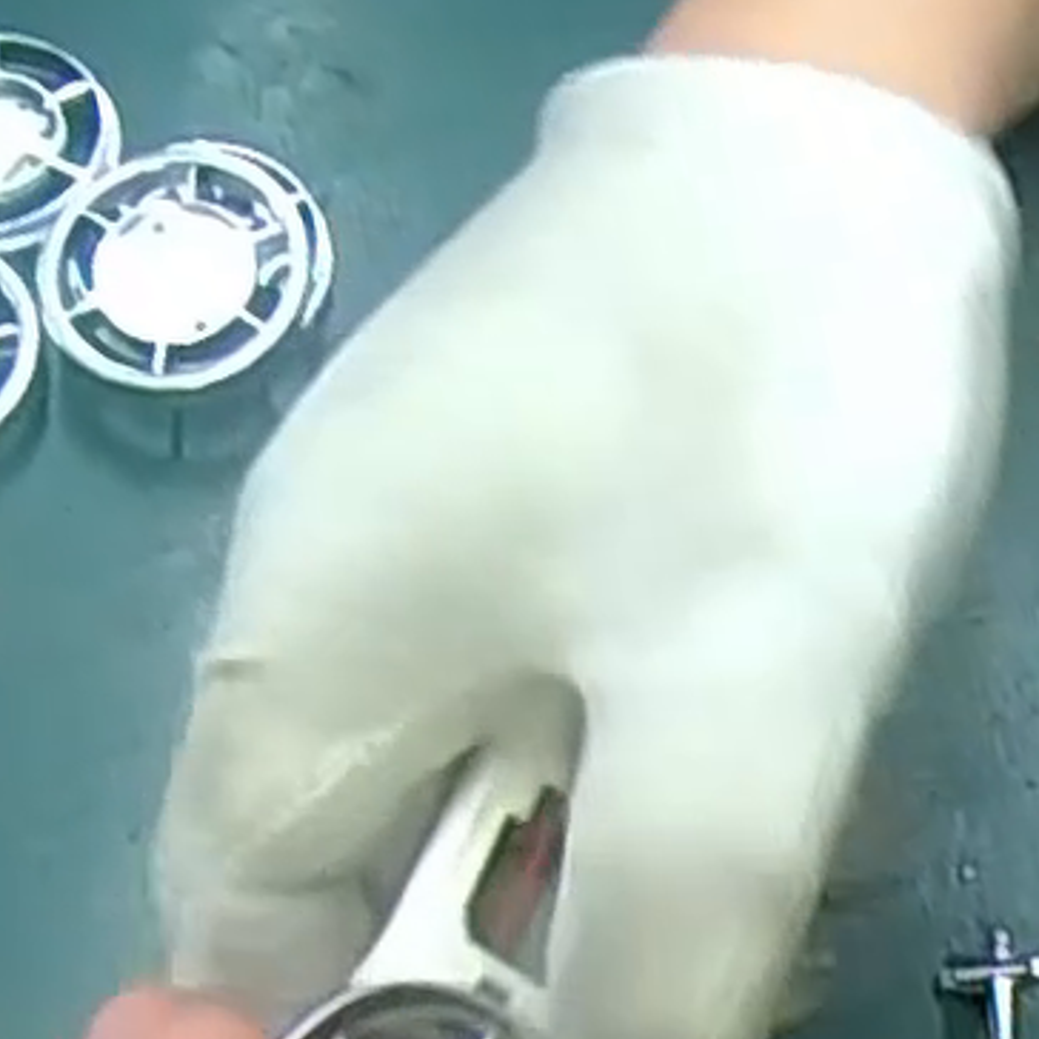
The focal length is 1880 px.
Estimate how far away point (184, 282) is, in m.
0.272
